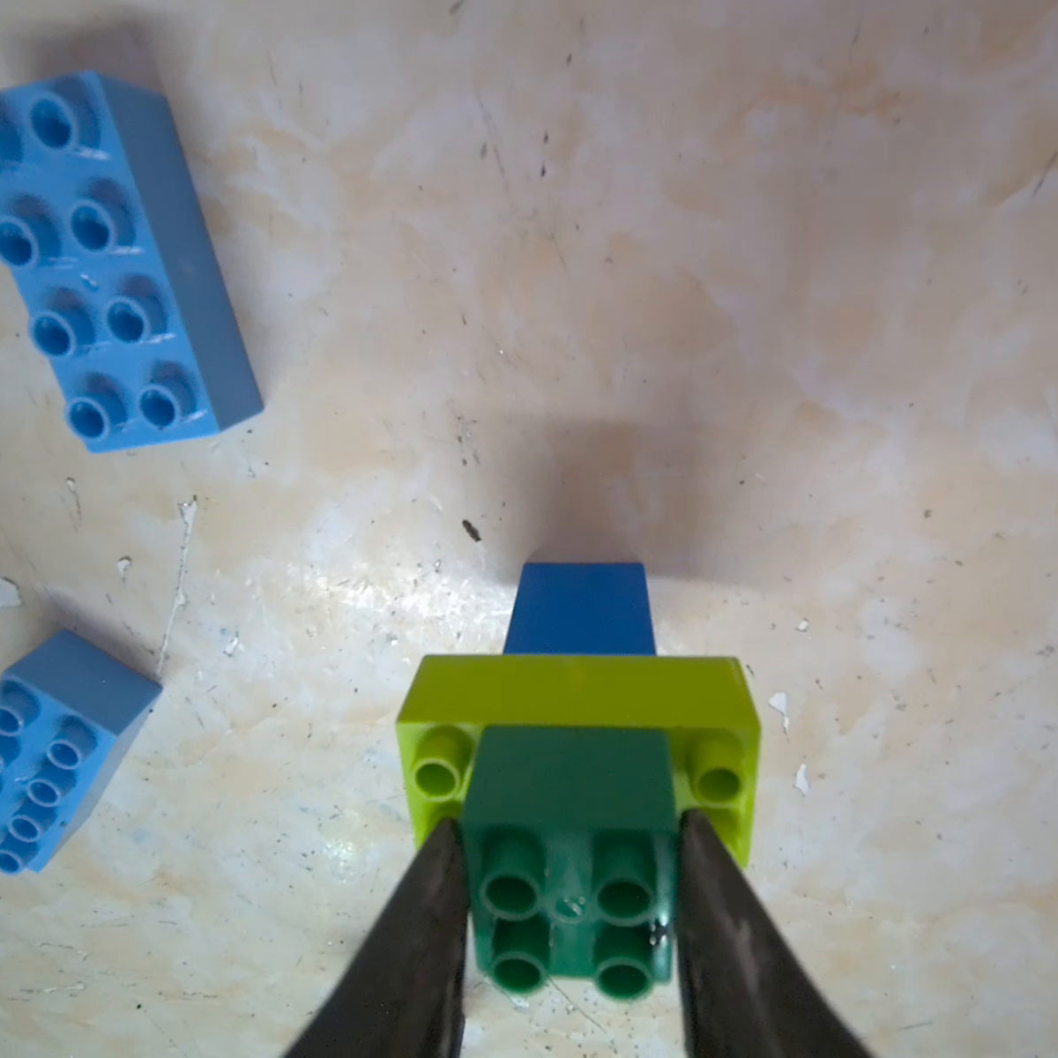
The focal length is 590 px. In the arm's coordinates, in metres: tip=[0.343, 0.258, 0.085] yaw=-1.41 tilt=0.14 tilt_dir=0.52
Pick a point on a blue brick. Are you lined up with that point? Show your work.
Blue brick: at (581, 609)
Spot straight below the gripper: (571, 850)
Offset right in the image: about 0.000 m
Offset up in the image: about 0.013 m
Image right, in the arm's axes = (cos(yaw), sin(yaw)) = (cos(-1.41), sin(-1.41)) = (0.160, -0.987)
Image up, in the arm's axes = (-sin(yaw), cos(yaw)) = (0.987, 0.160)
Move = offset right * image right + offset up * image up = 0.000 * (0.160, -0.987) + 0.013 * (0.987, 0.160) = (0.013, 0.002) m
New position = tip + move = (0.343, 0.258) + (0.013, 0.002) = (0.356, 0.260) m
Length of the move = sqrt(0.013^2 + 0.002^2) = 0.013 m
Lined up (within 0.02 m)? 0.013 < 0.02, so yes
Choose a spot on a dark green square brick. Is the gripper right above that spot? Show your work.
Dark green square brick: at (572, 816)
Spot straight below the gripper: (571, 850)
Offset right in the image: about 0.001 m
Offset up in the image: about 0.013 m
Image right, in the arm's axes = (cos(yaw), sin(yaw)) = (cos(-1.41), sin(-1.41)) = (0.160, -0.987)
Image up, in the arm's axes = (-sin(yaw), cos(yaw)) = (0.987, 0.160)
Move = offset right * image right + offset up * image up = 0.001 * (0.160, -0.987) + 0.013 * (0.987, 0.160) = (0.013, 0.001) m
New position = tip + move = (0.343, 0.258) + (0.013, 0.001) = (0.356, 0.259) m
Length of the move = sqrt(0.013^2 + 0.001^2) = 0.013 m
Lined up (within 0.02 m)? 0.013 < 0.02, so yes
